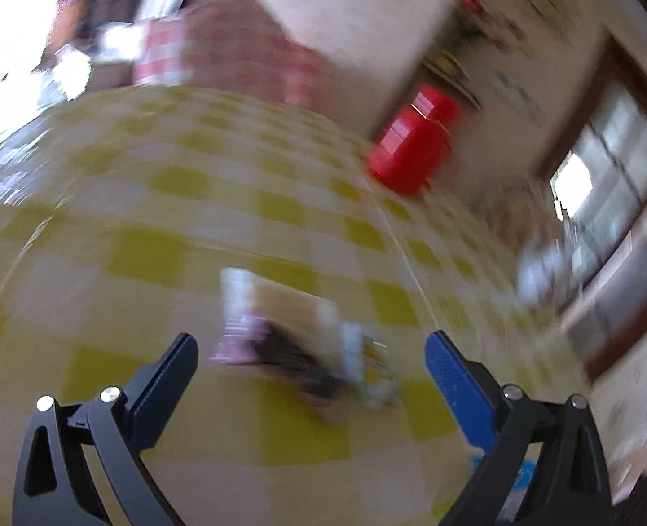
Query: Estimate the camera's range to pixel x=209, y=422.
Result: 4.7 inches.
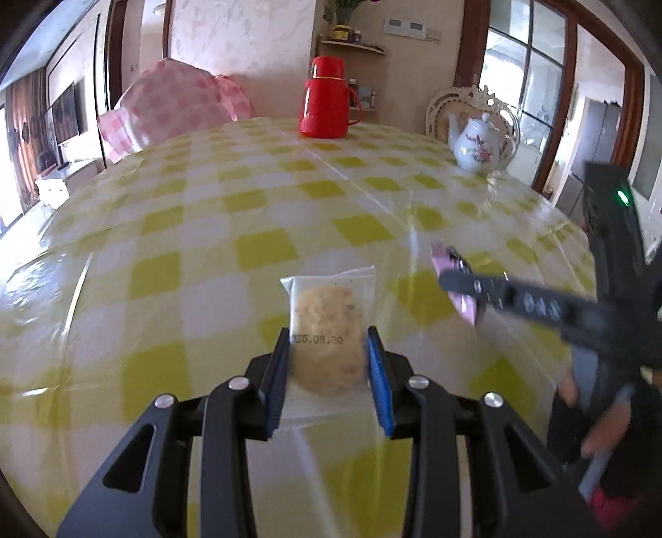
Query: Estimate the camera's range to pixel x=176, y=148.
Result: 20.5 inches.
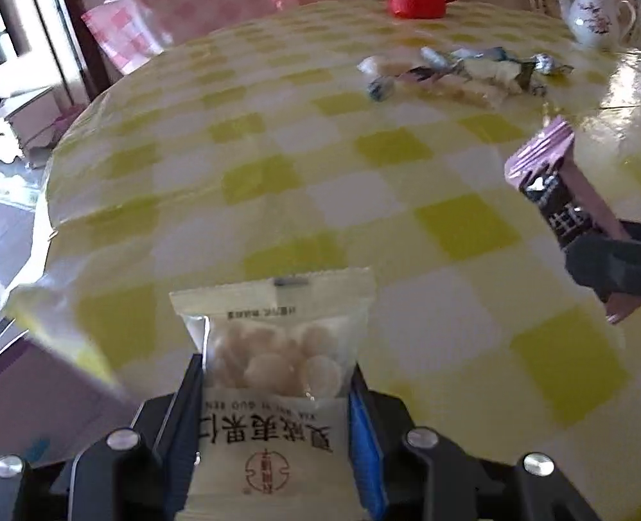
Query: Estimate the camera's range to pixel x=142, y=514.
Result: 2.3 inches.
